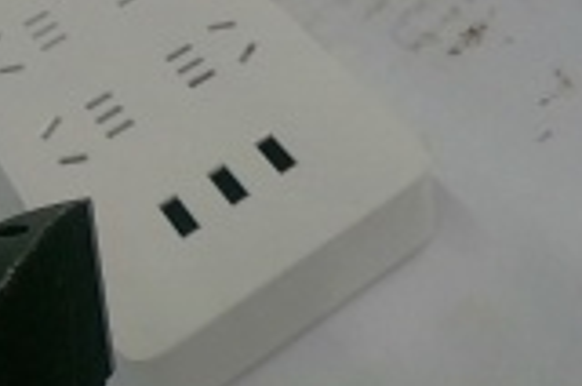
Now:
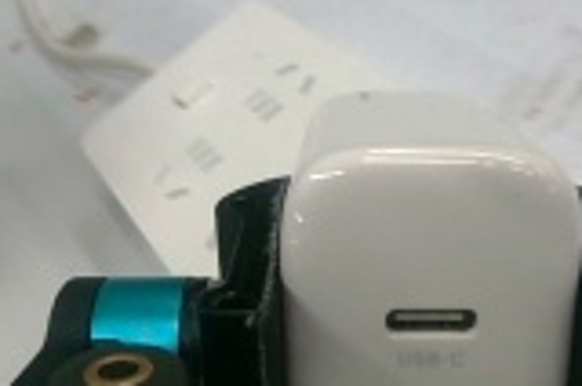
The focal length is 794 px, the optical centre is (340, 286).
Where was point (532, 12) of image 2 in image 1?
out of view
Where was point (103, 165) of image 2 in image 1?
out of view
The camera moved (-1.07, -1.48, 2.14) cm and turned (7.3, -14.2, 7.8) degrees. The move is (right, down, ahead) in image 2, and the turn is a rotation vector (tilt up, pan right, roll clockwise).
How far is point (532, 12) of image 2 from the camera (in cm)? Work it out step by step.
Match in image 1: out of view, so can't triangulate
Estimated depth: about 27.5 cm
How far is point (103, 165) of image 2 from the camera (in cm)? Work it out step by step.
Match in image 1: out of view, so can't triangulate
Estimated depth: about 27.7 cm
